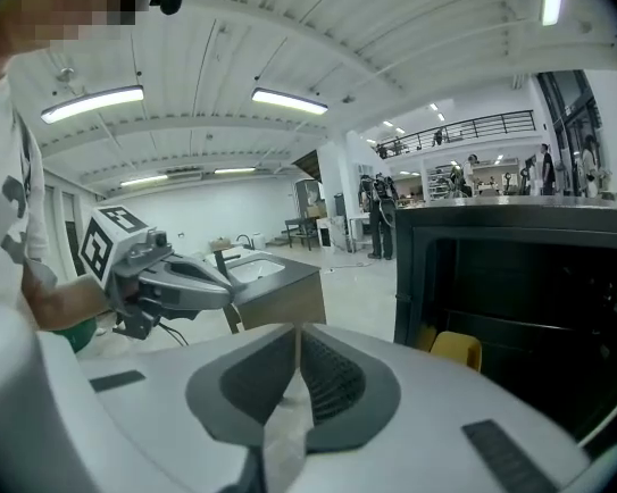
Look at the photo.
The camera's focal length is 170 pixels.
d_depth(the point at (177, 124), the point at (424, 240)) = 168 cm
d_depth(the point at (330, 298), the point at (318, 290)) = 109 cm
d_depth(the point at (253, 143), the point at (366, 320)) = 201 cm
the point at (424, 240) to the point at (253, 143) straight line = 443 cm
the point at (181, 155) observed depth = 301 cm
